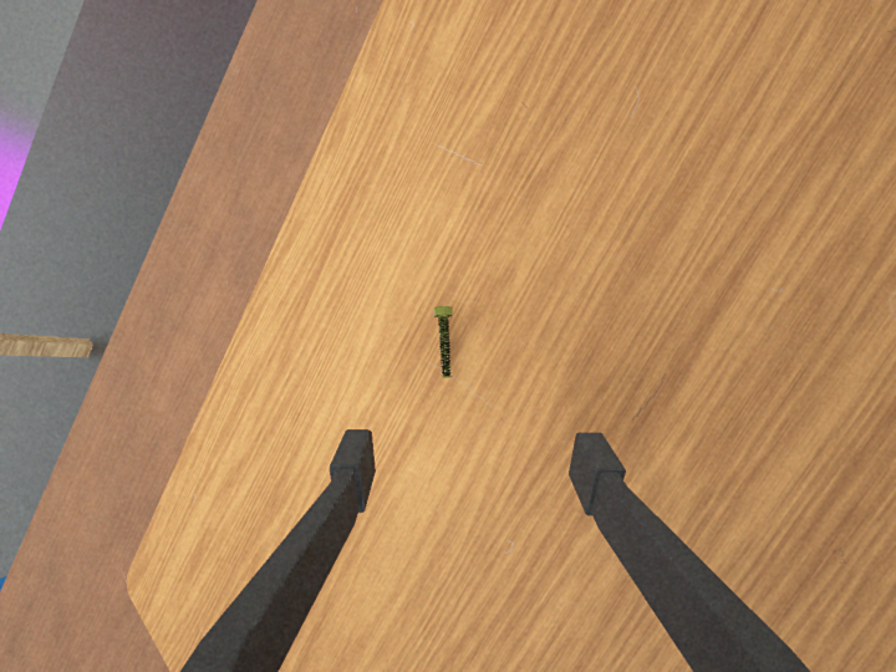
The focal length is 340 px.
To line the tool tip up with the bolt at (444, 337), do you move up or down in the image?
up
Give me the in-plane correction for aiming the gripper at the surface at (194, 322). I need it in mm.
left: 218 millimetres, up: 0 millimetres
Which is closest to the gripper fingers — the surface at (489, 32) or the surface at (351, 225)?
the surface at (351, 225)
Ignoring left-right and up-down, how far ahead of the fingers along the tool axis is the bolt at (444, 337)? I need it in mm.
about 55 millimetres
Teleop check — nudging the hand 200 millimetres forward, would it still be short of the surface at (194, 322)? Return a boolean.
false
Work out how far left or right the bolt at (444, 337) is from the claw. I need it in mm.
left: 12 millimetres
